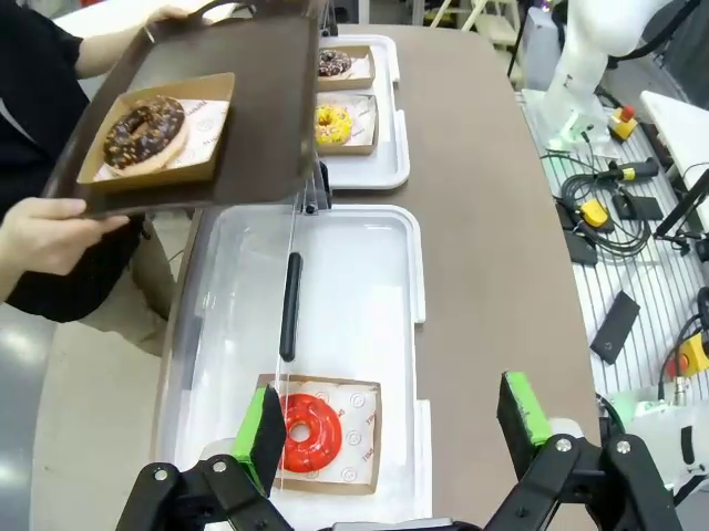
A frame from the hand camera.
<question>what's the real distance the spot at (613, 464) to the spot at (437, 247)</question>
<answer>around 50.9 cm</answer>
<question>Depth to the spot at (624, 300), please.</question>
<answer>around 67.4 cm</answer>
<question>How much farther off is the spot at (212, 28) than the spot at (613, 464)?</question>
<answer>around 41.9 cm</answer>
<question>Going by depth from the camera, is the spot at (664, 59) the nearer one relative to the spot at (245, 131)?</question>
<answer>no</answer>
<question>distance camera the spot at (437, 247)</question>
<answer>around 57.7 cm</answer>
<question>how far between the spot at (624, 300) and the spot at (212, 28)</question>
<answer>around 87.7 cm</answer>
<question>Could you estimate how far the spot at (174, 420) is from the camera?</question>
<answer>around 42.2 cm</answer>
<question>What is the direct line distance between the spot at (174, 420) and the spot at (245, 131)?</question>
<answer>around 33.7 cm</answer>
